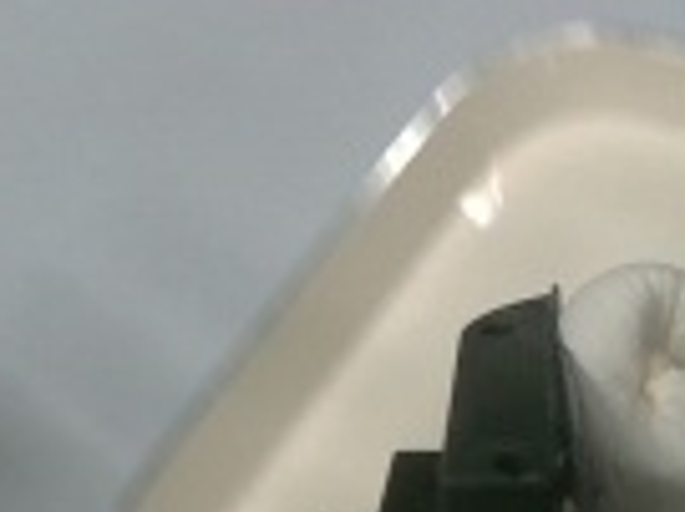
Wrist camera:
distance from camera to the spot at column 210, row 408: 0.214 m
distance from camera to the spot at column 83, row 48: 0.347 m
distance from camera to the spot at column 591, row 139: 0.230 m
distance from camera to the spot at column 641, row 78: 0.219 m
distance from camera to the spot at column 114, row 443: 0.247 m
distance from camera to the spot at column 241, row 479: 0.217 m
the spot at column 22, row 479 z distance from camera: 0.254 m
